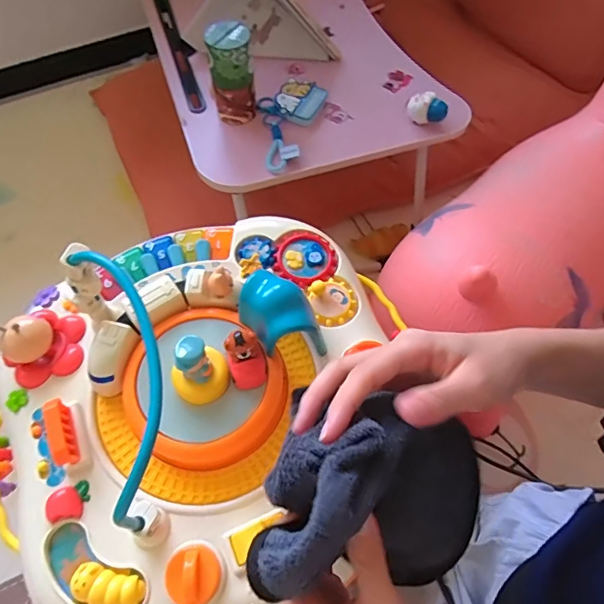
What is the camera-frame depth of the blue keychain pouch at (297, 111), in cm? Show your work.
Opposite edges: (314, 82), (270, 173)
Real size across the view ≈ 13.6 cm
Apparent size = √((314 - 270)² + (173 - 82)²) = 101 px
Focal length ≈ 480 px
Distance from the camera = focal length · real size / apparent size = 480 · 13.6 / 101 = 64.6 cm
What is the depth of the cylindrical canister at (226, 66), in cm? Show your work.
Opposite edges: (226, 20), (233, 124)
Real size across the view ≈ 13.5 cm
Apparent size = √((233 - 226)² + (124 - 20)²) = 104 px
Distance from the camera = focal length · real size / apparent size = 480 · 13.5 / 104 = 62.3 cm
